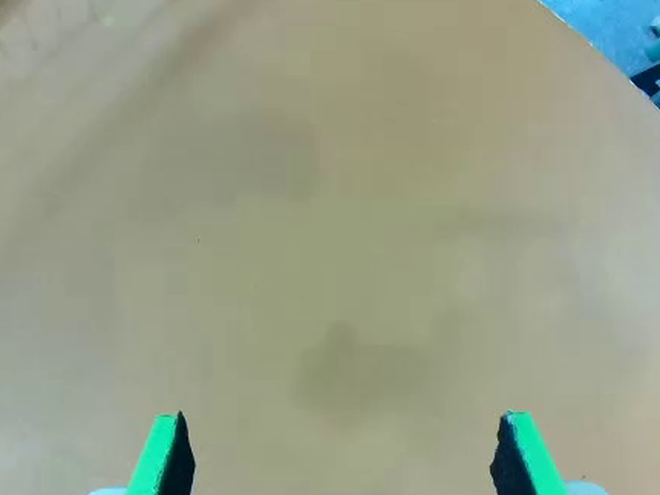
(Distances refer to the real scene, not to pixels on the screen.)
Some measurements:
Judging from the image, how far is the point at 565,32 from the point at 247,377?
33.0 centimetres

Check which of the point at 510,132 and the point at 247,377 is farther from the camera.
the point at 510,132

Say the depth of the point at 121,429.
28.5 centimetres

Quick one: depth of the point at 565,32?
37.1 centimetres

